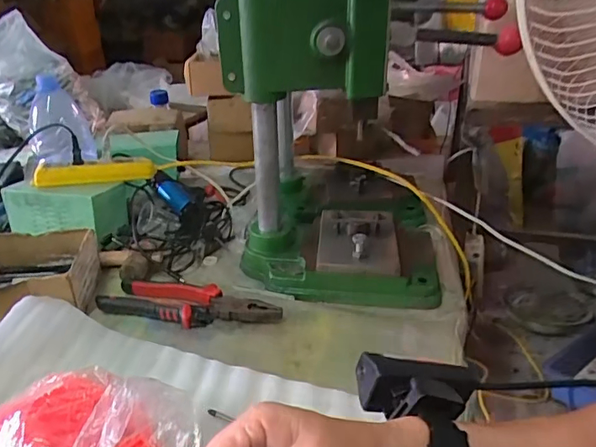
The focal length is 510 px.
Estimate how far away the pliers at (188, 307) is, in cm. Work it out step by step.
Edges: (95, 299), (283, 313)
Actual size across the line of sight: about 23.1 cm
Size in pixels = sqrt((283 - 95)^2 + (313 - 299)^2) = 189 px
Depth = focal length * actual size / size in pixels = 510 * 23.1 / 189 = 62.3 cm
